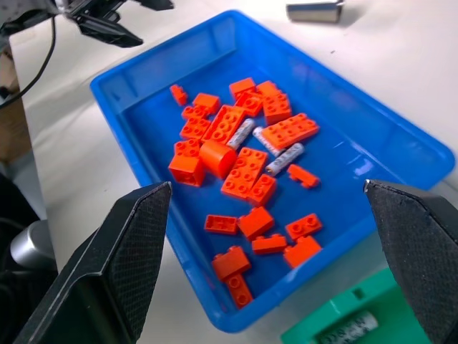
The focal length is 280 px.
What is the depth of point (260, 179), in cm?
28.9
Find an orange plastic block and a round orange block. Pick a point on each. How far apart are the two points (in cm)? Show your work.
Orange plastic block: pixel (288, 132), depth ≈ 31.9 cm
Round orange block: pixel (218, 157), depth ≈ 29.6 cm
Difference across the image ≈ 8.4 cm
Depth difference = 31.9 - 29.6 = 2.3 cm
Straight-line distance = √(difference across the image² + depth difference²) = √(8.4² + 2.3²) = 8.7 cm
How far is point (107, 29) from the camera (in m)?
0.328
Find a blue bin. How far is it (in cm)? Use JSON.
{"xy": [363, 141], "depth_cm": 29.3}
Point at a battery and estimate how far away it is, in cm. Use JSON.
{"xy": [296, 150], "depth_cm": 30.6}
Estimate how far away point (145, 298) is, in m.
0.074
